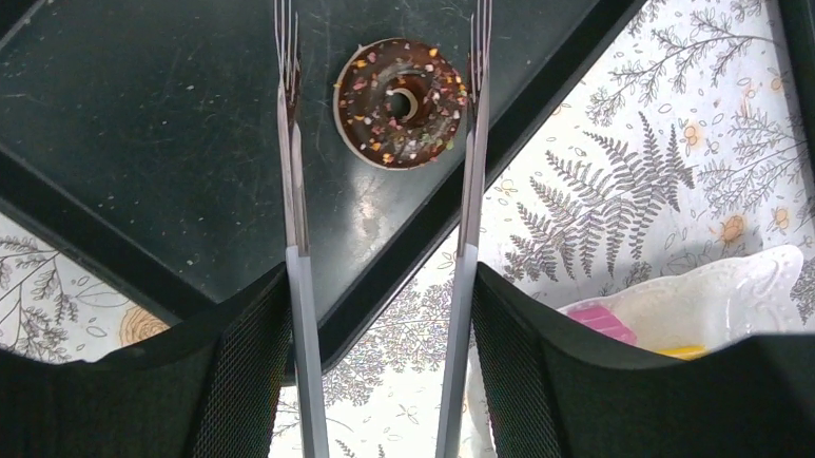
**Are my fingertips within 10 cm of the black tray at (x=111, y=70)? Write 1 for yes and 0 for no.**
0

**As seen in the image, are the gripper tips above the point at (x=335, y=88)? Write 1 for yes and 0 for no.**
0

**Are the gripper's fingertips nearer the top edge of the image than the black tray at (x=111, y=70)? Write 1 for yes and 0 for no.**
0

